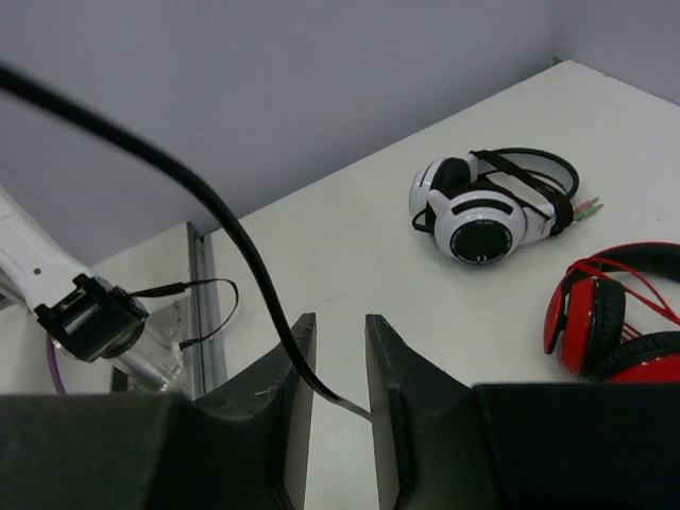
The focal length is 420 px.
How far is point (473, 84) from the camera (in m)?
0.74
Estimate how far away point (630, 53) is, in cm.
60.1
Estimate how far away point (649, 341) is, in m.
0.30
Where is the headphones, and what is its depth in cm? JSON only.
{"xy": [478, 222], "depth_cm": 43.6}
